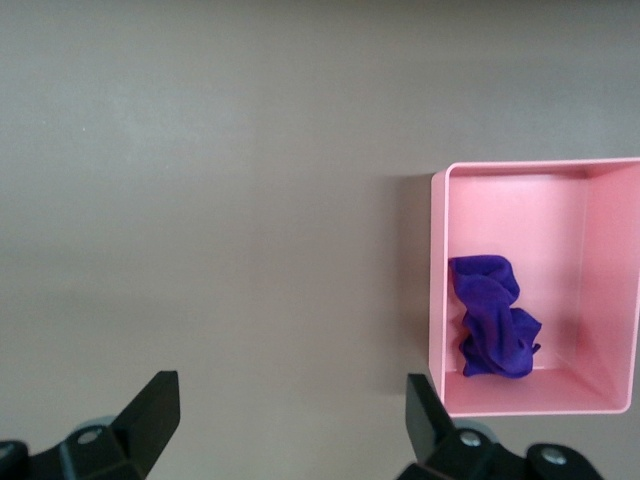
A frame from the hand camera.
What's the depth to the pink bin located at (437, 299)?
51.3 centimetres
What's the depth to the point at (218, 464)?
62.2 centimetres
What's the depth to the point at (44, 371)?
60.2 centimetres
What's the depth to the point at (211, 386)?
60.0 centimetres
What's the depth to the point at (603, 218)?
51.4 centimetres
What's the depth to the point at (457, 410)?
49.7 centimetres
